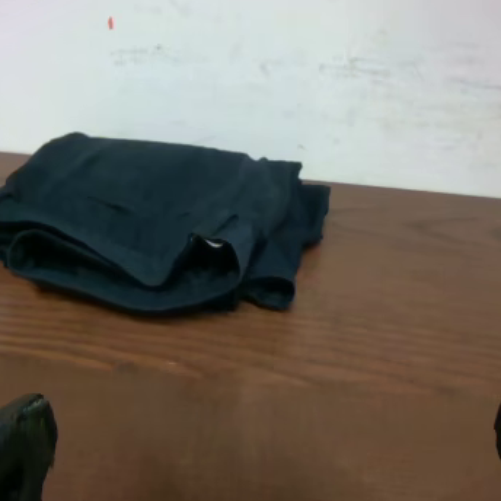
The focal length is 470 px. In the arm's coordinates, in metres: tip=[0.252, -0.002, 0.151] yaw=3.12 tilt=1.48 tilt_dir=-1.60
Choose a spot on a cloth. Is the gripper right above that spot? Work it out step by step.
Cloth: pixel (162, 227)
Going straight down, the gripper lands: below the image
Gap right in the image ~ -0.084 m
Gap up in the image ~ 0.290 m
Image right, in the arm's axes = (cos(yaw), sin(yaw)) = (cos(3.12), sin(3.12)) = (-1.000, 0.022)
Image up, in the arm's axes = (-sin(yaw), cos(yaw)) = (-0.022, -1.000)
Move = gap right * image right + gap up * image up = -0.084 * (-1.000, 0.022) + 0.290 * (-0.022, -1.000) = (0.078, -0.292) m
Target = tip + move = (0.252, -0.002) + (0.078, -0.292) = (0.330, -0.294) m
Distance to move = sqrt(0.078**2 + (-0.292)**2) = 0.302 m
Lined up (within 0.02 m)? 0.302 >= 0.02, so no
